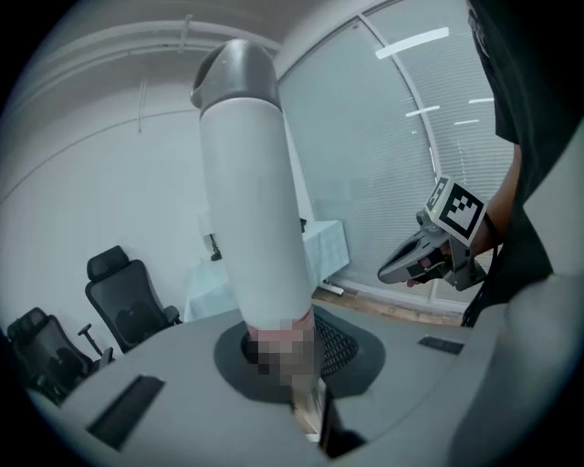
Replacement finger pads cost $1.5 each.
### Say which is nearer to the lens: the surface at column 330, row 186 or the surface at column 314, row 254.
The surface at column 314, row 254

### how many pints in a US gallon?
8 pints

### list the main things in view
White bottle, office chairs, table, covered table, gripper with marker cube, person

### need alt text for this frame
A white bottle with a grey cap stands over a grey table in an office, with a person holding a gripper at right.

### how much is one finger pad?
$1.5

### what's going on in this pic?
A fisheye view shows a white bottle with a grey top close to the camera, with black office chairs behind it and a person on the right holding a gripper with a black-and-white marker.

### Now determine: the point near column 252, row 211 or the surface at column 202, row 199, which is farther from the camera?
The surface at column 202, row 199

